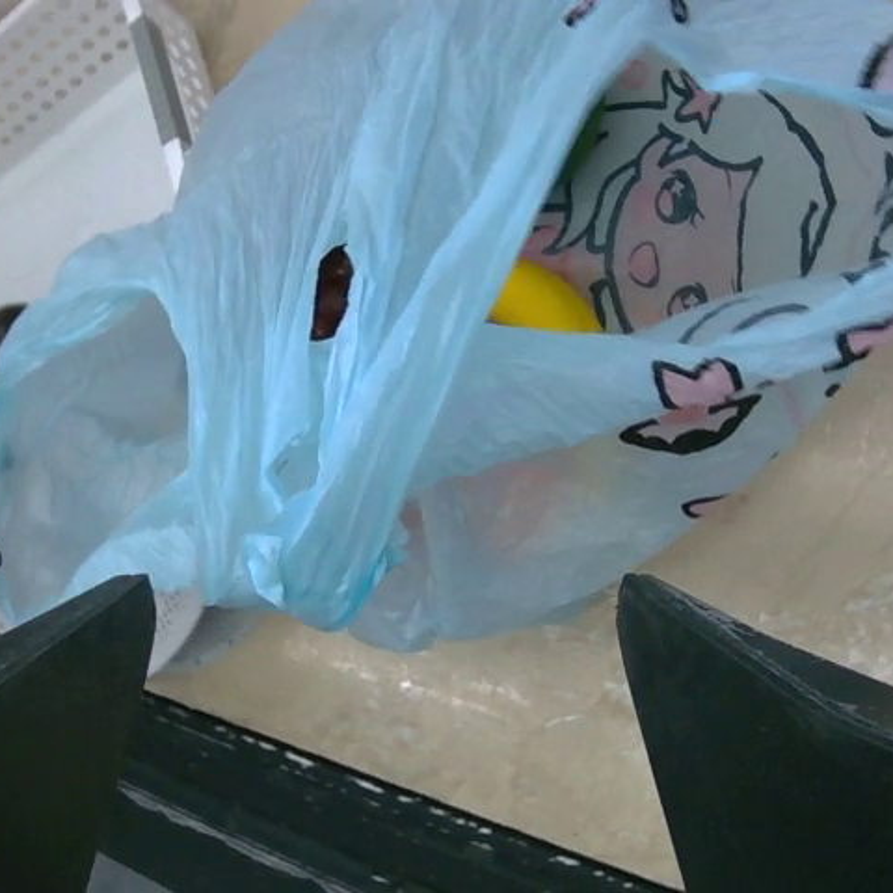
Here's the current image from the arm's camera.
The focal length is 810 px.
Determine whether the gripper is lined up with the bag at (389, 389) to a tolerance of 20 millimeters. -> yep
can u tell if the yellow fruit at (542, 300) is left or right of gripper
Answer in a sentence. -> To line up with the yellow fruit at (542, 300), the gripper must shift right.
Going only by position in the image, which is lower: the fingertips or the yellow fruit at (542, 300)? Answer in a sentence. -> The fingertips are lower in the image.
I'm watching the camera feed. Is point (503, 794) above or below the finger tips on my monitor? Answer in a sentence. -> Point (503, 794) appears below the finger tips in the photo.
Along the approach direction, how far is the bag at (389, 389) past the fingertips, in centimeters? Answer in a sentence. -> Moving straight along its axis, the tool tip reaches the level of the bag at (389, 389) after 4.7 centimeters.
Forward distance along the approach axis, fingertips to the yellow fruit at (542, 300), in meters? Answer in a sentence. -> Projected onto the approach axis, the distance from the fingertips to the yellow fruit at (542, 300) comes to 0.227 meters.
